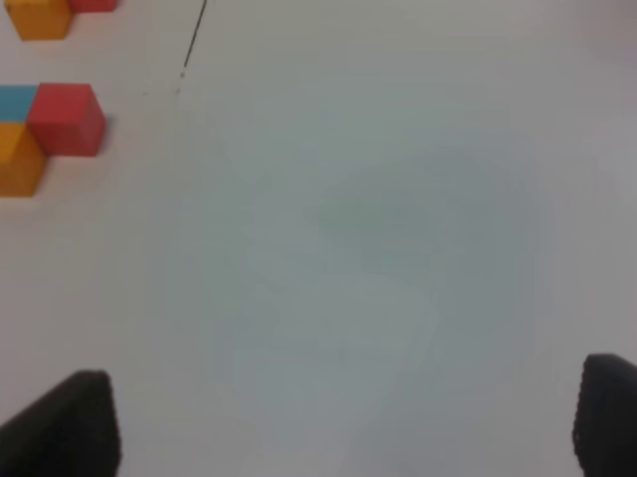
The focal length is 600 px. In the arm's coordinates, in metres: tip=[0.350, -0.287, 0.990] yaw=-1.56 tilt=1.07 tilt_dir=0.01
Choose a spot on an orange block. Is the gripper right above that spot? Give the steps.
Orange block: pixel (23, 161)
Going straight down, the gripper lands: below the image
Error right in the image ~ -0.198 m
Error up in the image ~ 0.259 m
Image right, in the arm's axes = (cos(yaw), sin(yaw)) = (cos(-1.56), sin(-1.56)) = (0.011, -1.000)
Image up, in the arm's axes = (-sin(yaw), cos(yaw)) = (1.000, 0.011)
Move = error right * image right + error up * image up = -0.198 * (0.011, -1.000) + 0.259 * (1.000, 0.011) = (0.257, 0.201) m
Goal = tip + move = (0.350, -0.287) + (0.257, 0.201) = (0.607, -0.086) m
Length of the move = sqrt(0.257**2 + 0.201**2) = 0.326 m
Lined up (within 0.02 m)? 0.326 >= 0.02, so no
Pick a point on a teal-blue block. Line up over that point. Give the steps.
Teal-blue block: pixel (16, 98)
Going straight down, the gripper lands: below the image
Error right in the image ~ -0.209 m
Error up in the image ~ 0.304 m
Image right, in the arm's axes = (cos(yaw), sin(yaw)) = (cos(-1.56), sin(-1.56)) = (0.011, -1.000)
Image up, in the arm's axes = (-sin(yaw), cos(yaw)) = (1.000, 0.011)
Move = error right * image right + error up * image up = -0.209 * (0.011, -1.000) + 0.304 * (1.000, 0.011) = (0.302, 0.212) m
Goal = tip + move = (0.350, -0.287) + (0.302, 0.212) = (0.652, -0.075) m
Length of the move = sqrt(0.302**2 + 0.212**2) = 0.369 m
Lined up to begin with (within 0.02 m)? 0.369 >= 0.02, so no
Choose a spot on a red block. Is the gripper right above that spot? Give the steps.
Red block: pixel (67, 121)
Going straight down, the gripper lands: below the image
Error right in the image ~ -0.169 m
Error up in the image ~ 0.283 m
Image right, in the arm's axes = (cos(yaw), sin(yaw)) = (cos(-1.56), sin(-1.56)) = (0.011, -1.000)
Image up, in the arm's axes = (-sin(yaw), cos(yaw)) = (1.000, 0.011)
Move = error right * image right + error up * image up = -0.169 * (0.011, -1.000) + 0.283 * (1.000, 0.011) = (0.281, 0.172) m
Goal = tip + move = (0.350, -0.287) + (0.281, 0.172) = (0.631, -0.115) m
Length of the move = sqrt(0.281**2 + 0.172**2) = 0.329 m
Lined up (within 0.02 m)? 0.329 >= 0.02, so no
